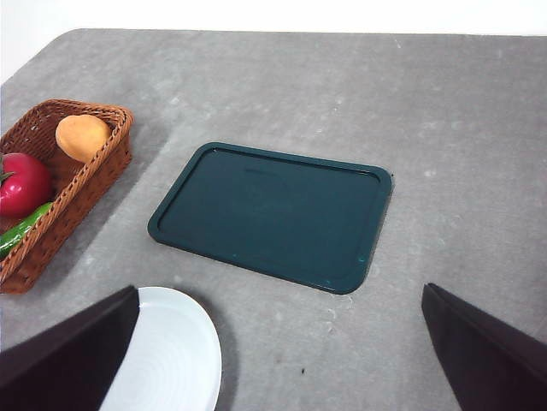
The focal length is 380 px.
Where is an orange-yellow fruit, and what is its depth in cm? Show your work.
Position in the image: (80, 134)
Opposite edges: (66, 153), (94, 116)
Apparent size = sqrt((94 - 66)^2 + (153 - 116)^2) = 46 px
Physical size: about 6.2 cm
Distance from the camera = focal length * physical size / apparent size = 380 * 6.2 / 46 = 51.2 cm
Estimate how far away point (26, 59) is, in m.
0.829
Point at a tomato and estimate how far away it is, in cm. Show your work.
Position in the image: (27, 188)
Opposite edges: (26, 154), (26, 216)
Apparent size = 216 - 154 = 62 px
Physical size: about 8.0 cm
Distance from the camera = focal length * physical size / apparent size = 380 * 8.0 / 62 = 49.0 cm
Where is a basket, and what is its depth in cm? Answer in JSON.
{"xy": [80, 183], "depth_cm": 46.0}
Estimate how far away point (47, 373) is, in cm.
8.2
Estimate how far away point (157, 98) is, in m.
0.637
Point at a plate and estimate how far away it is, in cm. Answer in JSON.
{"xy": [169, 370], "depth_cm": 36.1}
